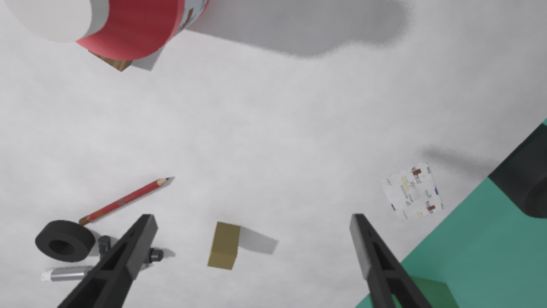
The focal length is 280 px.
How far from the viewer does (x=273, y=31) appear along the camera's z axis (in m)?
0.232

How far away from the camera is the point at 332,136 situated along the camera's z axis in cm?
29.0

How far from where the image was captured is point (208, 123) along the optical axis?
281mm

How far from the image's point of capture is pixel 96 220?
1.182ft

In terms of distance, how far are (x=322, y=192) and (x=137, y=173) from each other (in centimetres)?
21.5

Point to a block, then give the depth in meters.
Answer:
(224,246), 0.334 meters

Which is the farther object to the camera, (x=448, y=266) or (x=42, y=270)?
(x=448, y=266)

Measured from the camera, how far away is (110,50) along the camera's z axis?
13.7cm

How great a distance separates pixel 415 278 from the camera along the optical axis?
1524 millimetres

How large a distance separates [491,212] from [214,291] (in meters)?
1.338

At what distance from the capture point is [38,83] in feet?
0.840

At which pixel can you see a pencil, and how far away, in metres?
(122, 201), 0.329 metres

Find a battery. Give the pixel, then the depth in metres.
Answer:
[103,245], 0.368 metres

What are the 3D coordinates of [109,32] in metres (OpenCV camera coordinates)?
(-0.071, -0.053, 0.122)

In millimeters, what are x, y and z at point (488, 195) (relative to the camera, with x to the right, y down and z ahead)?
(918, 177, 1196)

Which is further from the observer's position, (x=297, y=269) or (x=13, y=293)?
(x=13, y=293)

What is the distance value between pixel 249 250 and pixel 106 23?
1.119ft

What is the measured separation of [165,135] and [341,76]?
18.4 cm

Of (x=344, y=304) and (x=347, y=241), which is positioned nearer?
(x=347, y=241)

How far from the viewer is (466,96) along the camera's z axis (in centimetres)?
26.6
